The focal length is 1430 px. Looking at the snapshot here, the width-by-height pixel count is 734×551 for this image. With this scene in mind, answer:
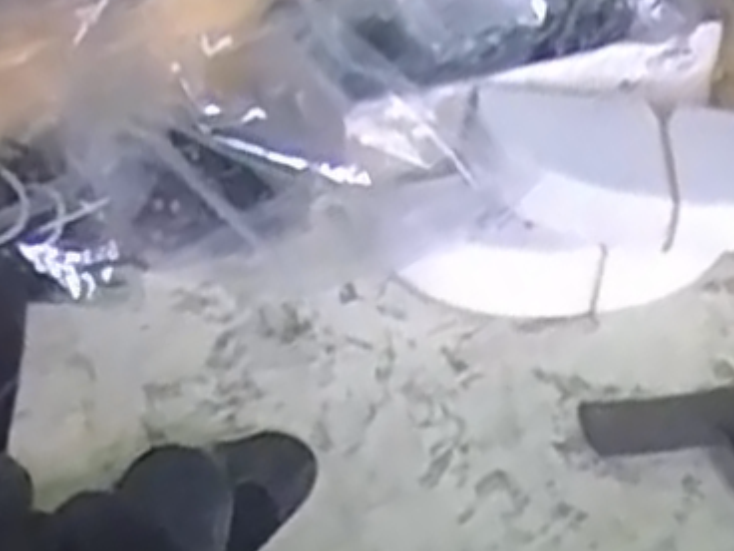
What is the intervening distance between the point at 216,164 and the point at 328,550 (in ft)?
0.530

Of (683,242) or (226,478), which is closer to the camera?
(226,478)

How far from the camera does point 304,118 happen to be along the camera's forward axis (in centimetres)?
59.8

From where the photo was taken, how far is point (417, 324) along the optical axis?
1.844 feet

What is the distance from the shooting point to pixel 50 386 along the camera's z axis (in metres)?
0.534

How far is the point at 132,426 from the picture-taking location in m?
0.525

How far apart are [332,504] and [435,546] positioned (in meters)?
0.039

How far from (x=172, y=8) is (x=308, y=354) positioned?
0.179m

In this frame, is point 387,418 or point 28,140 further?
point 28,140

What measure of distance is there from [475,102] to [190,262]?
0.436 feet

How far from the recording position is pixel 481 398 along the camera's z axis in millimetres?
534

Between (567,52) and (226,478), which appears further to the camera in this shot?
(567,52)

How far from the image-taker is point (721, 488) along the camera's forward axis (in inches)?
19.46

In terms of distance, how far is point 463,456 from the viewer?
0.511 meters

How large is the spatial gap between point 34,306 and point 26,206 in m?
0.039

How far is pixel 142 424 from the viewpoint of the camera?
52.7cm

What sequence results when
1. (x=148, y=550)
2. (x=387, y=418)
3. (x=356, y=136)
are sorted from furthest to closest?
(x=356, y=136) → (x=387, y=418) → (x=148, y=550)

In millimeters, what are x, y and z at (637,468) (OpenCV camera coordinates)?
(95, 68, 504)

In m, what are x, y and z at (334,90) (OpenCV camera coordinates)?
(-0.013, -0.076, 0.591)

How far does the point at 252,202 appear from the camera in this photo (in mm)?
577

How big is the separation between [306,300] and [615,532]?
0.157 meters

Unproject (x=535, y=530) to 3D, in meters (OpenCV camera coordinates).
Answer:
(0.057, 0.086, 0.485)

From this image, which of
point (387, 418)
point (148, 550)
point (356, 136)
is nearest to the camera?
point (148, 550)
